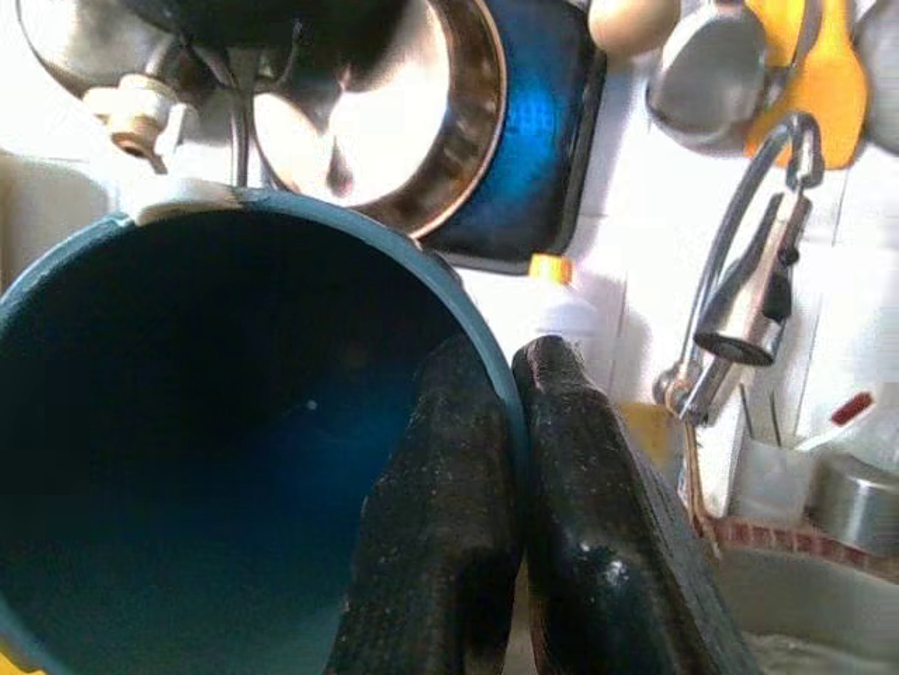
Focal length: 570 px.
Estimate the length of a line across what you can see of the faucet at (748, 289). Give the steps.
Physical span ≈ 26.0 cm
Edges: (693, 424), (817, 122)
Span in pixels = √((817 − 693)² + (424 − 122)²) = 326 px
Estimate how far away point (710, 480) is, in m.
0.52
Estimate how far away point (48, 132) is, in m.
0.64
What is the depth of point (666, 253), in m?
0.56
